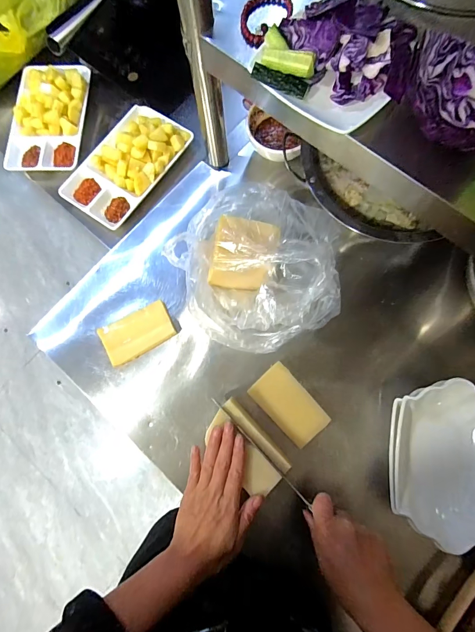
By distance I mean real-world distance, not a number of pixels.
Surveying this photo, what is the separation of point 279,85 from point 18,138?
0.56 meters

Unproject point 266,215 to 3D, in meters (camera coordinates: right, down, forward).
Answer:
(0.044, -0.153, 0.504)

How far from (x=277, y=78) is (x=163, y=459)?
0.48 metres

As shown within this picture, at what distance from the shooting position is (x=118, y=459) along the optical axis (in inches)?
46.78

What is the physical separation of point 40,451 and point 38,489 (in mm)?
124

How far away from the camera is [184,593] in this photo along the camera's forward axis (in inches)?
13.30

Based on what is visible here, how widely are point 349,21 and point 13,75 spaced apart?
673 mm

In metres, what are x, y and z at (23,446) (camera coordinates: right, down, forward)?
(-0.740, 0.452, 1.149)

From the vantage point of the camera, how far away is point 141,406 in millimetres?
1209

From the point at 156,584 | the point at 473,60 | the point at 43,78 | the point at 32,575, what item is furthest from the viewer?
the point at 32,575

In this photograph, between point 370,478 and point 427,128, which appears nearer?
point 427,128

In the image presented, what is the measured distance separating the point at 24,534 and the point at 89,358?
1002mm

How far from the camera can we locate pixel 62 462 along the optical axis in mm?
1156

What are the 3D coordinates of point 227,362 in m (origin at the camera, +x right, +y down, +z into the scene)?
(-0.015, 0.068, 0.488)

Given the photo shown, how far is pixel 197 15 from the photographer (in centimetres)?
34.5

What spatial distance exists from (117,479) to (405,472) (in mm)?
1049

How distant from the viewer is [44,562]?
1.08 m

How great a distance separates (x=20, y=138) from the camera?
2.047 feet

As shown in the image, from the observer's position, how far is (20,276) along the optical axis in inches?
49.81

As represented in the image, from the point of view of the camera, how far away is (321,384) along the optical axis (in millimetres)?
480

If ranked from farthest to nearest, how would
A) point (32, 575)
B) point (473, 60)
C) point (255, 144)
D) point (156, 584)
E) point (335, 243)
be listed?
point (32, 575)
point (255, 144)
point (335, 243)
point (156, 584)
point (473, 60)

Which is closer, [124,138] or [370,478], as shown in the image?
[370,478]

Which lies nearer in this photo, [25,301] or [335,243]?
[335,243]
